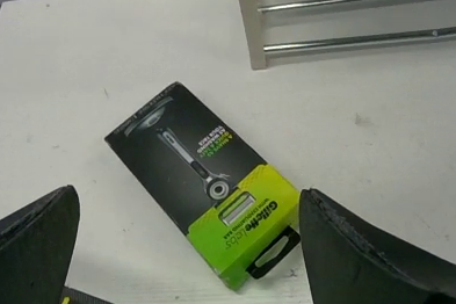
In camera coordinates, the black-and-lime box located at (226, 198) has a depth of 396 millimetres.
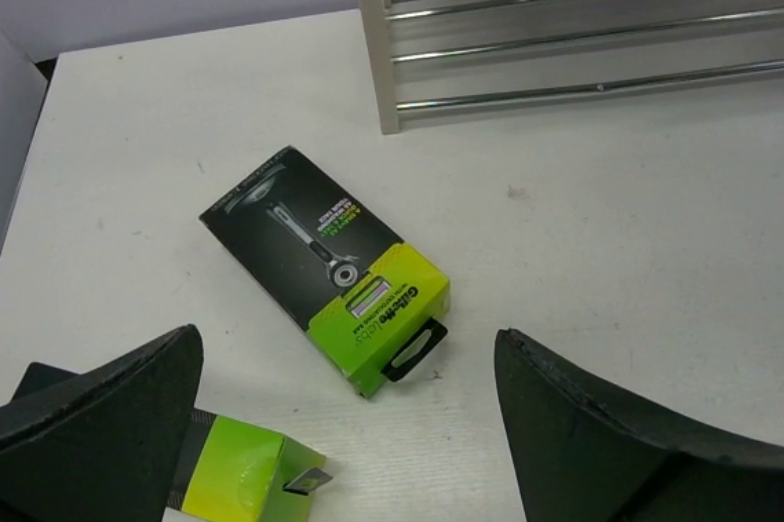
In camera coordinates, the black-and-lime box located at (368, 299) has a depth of 375 millimetres.
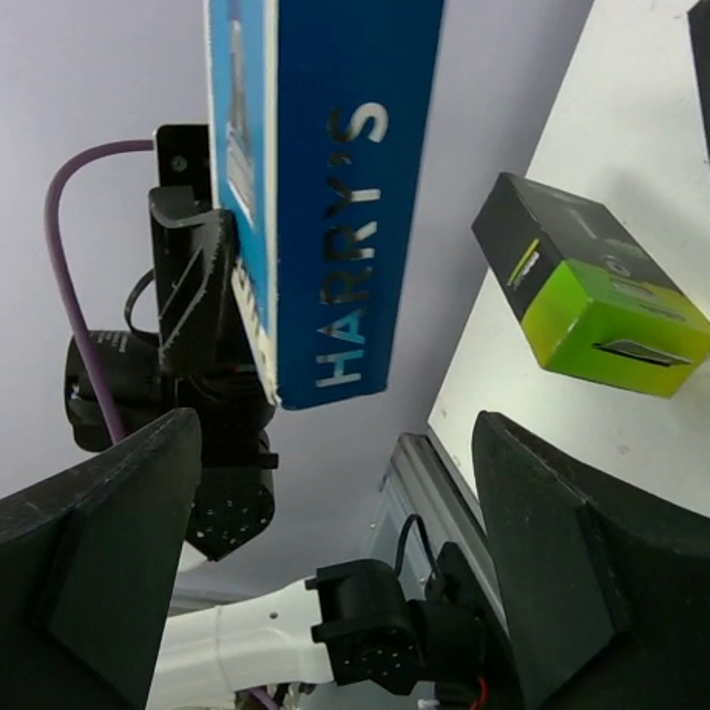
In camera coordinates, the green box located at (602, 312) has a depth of 346 millimetres.
